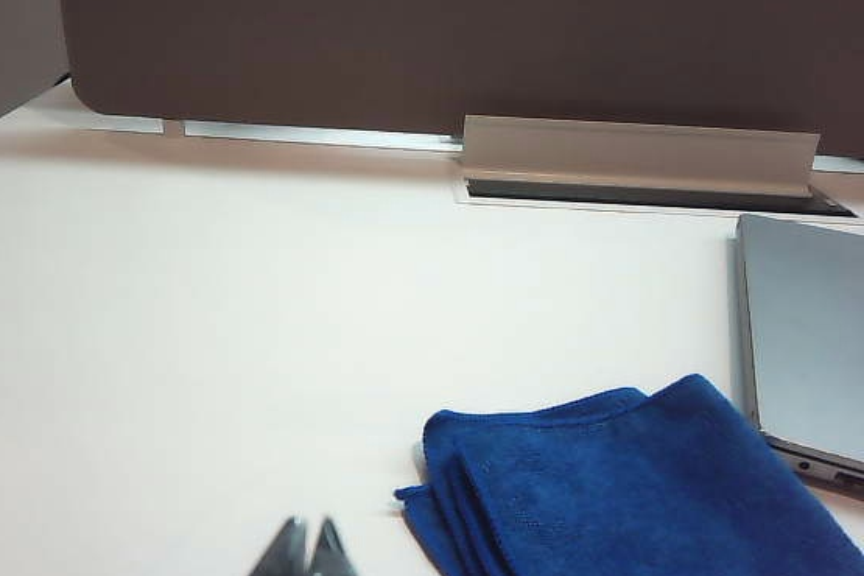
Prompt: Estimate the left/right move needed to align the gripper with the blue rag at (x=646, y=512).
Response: Right: 12.3 centimetres.

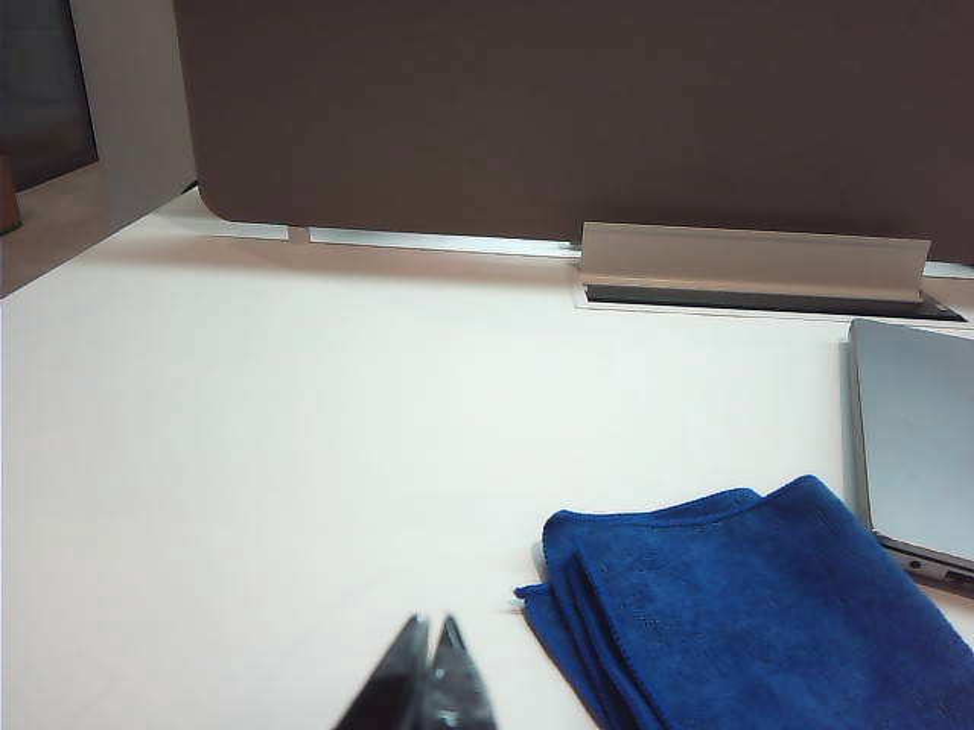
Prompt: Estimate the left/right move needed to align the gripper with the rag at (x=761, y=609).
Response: Right: 12.3 centimetres.

